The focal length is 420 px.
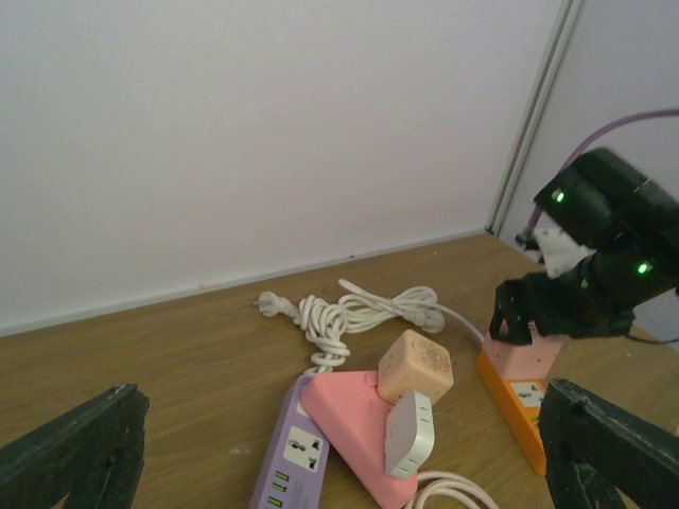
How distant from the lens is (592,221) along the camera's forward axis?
13.10 inches

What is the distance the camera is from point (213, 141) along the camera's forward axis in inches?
20.73

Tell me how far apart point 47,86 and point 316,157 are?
332 millimetres

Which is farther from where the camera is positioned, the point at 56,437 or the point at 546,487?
the point at 546,487

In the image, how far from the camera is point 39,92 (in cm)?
41.1

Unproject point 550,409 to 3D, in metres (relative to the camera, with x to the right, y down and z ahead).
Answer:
(0.046, 0.032, 0.089)

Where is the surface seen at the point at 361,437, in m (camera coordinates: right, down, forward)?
(0.021, 0.159, 0.370)

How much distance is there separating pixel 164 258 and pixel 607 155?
1.722 ft

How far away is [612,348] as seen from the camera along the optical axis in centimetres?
61.0

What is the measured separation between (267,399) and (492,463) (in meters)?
0.246

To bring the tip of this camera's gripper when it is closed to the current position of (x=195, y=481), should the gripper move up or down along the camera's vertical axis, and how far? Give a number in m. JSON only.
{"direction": "down", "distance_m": 0.167}

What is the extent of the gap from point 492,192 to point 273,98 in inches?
21.62

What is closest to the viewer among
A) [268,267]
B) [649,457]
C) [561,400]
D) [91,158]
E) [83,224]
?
[649,457]

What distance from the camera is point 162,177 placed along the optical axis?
0.517 metres

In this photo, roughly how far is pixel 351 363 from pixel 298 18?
0.427 meters

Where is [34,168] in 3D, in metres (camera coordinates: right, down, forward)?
(-0.326, -0.098, 0.442)

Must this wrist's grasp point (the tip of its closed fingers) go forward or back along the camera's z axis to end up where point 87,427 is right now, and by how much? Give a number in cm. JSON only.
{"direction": "back", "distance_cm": 2.0}

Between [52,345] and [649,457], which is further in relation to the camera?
[52,345]

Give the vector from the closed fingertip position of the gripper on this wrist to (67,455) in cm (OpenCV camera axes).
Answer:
(-4.6, -0.1, -2.6)

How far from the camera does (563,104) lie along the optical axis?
0.766 meters

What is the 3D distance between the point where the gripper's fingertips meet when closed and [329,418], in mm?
309

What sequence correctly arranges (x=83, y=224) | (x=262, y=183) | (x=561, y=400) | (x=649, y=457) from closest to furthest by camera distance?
(x=649, y=457) < (x=561, y=400) < (x=83, y=224) < (x=262, y=183)

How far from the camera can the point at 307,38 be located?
518 millimetres

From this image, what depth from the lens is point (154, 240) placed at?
0.555 meters

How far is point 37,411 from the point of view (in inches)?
16.20

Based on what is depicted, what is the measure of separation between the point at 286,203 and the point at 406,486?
0.418m

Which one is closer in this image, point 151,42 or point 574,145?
point 151,42
